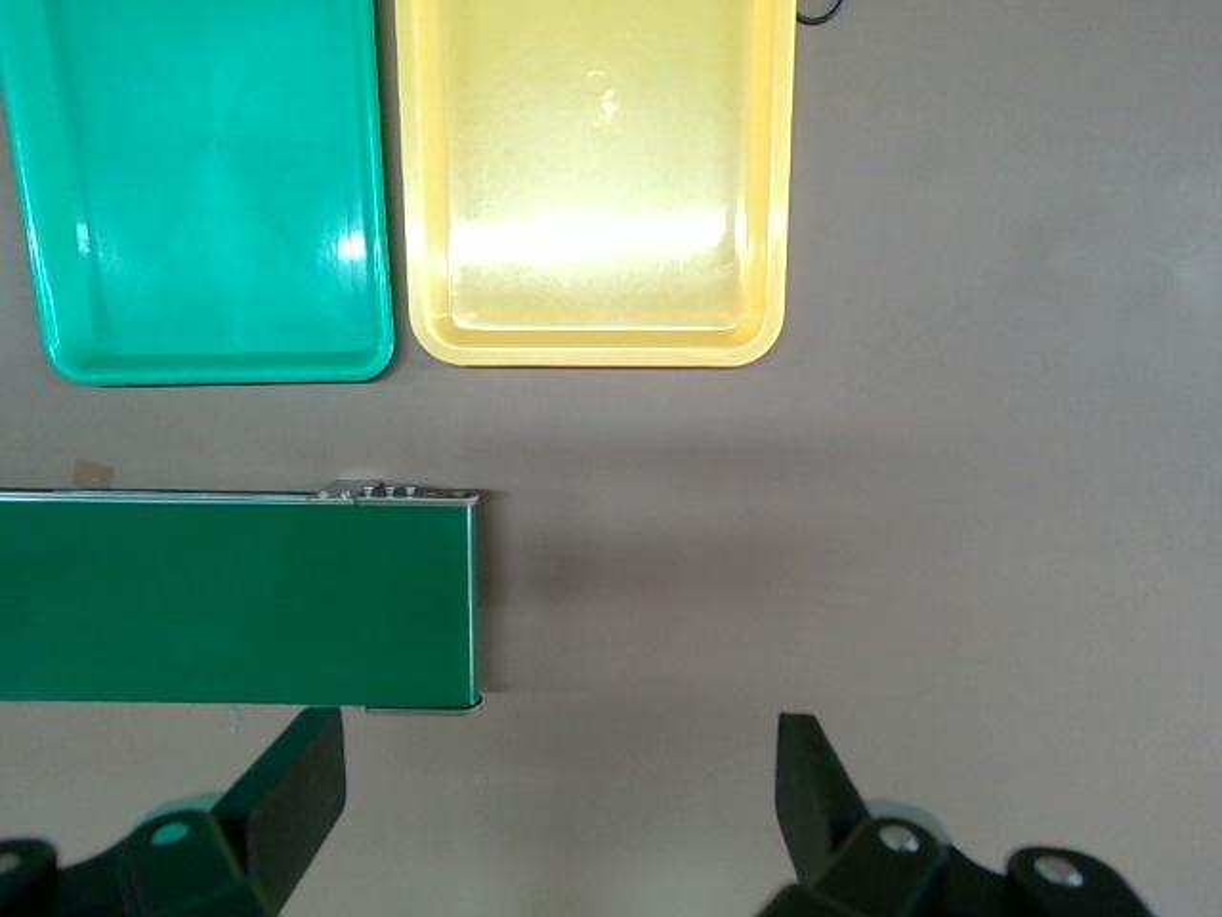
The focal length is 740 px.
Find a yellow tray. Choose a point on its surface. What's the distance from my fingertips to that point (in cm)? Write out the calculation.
Where the fingertips would meet: at (567, 730), depth ~ 16.4 cm
Yellow tray: at (596, 144), depth ~ 52.5 cm
Ahead = object depth - fingertip depth = 52.5 - 16.4 = 36.1 cm
Right of the fingertips ~ -0.3 cm
Down from the fingertips ~ -28.6 cm
Distance = sqrt(ahead**2 + right**2 + down**2) = sqrt(36.1**2 + (-0.3)**2 + (-28.6)**2) = 46.1 cm
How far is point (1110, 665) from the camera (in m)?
0.599
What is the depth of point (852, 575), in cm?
58.4
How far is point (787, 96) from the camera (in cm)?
49.4
